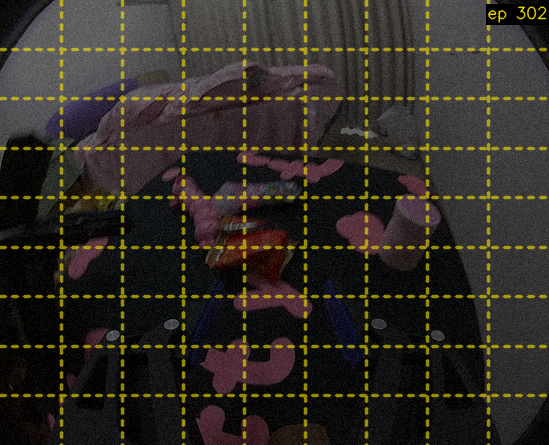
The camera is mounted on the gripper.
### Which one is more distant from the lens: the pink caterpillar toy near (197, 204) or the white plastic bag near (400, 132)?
The white plastic bag

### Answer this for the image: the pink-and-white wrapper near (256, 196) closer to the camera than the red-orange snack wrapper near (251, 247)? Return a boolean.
False

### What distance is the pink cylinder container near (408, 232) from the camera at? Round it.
17 cm

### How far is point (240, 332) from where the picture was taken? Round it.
16 cm

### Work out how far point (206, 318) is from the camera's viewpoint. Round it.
9 cm

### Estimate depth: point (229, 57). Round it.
184 cm

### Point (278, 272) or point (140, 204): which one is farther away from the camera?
Point (140, 204)

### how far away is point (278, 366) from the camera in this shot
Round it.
14 cm

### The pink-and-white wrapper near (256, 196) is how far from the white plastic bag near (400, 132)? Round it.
169 cm

